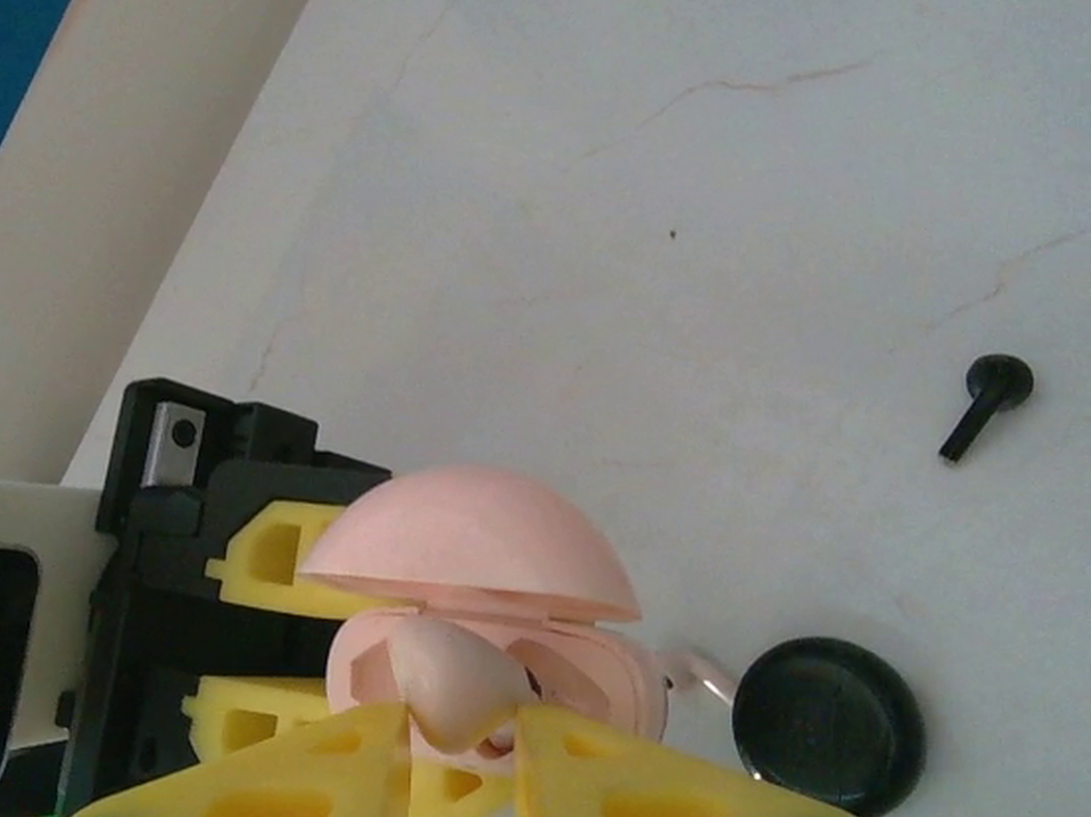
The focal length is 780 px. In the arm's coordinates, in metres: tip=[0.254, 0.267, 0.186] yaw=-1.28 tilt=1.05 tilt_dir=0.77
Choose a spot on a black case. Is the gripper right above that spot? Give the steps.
Black case: at (828, 722)
Going straight down, the gripper lands at: (463, 738)
Offset right in the image ≈ 0.003 m
Offset up in the image ≈ 0.014 m
Image right, in the arm's axes = (cos(yaw), sin(yaw)) = (cos(-1.28), sin(-1.28)) = (0.287, -0.958)
Image up, in the arm's axes = (-sin(yaw), cos(yaw)) = (0.958, 0.287)
Move = offset right × image right + offset up × image up = 0.003 × (0.287, -0.958) + 0.014 × (0.958, 0.287) = (0.014, 0.001) m
Target = tip + move = (0.254, 0.267) + (0.014, 0.001) = (0.268, 0.268) m
Length of the move = √(0.014² + 0.001²) = 0.014 m
Lined up (within 0.02 m)? 0.014 < 0.02, so yes
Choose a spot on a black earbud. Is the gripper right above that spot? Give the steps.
Black earbud: at (984, 395)
Going straight down, the gripper lands at: (463, 738)
Offset right in the image ≈ 0.056 m
Offset up in the image ≈ 0.098 m
Image right, in the arm's axes = (cos(yaw), sin(yaw)) = (cos(-1.28), sin(-1.28)) = (0.287, -0.958)
Image up, in the arm's axes = (-sin(yaw), cos(yaw)) = (0.958, 0.287)
Move = offset right × image right + offset up × image up = 0.056 × (0.287, -0.958) + 0.098 × (0.958, 0.287) = (0.110, -0.026) m
Target = tip + move = (0.254, 0.267) + (0.110, -0.026) = (0.364, 0.241) m
Length of the move = √(0.110² + (-0.026)²) = 0.113 m
Lined up (within 0.02 m)? 0.113 ≥ 0.02, so no
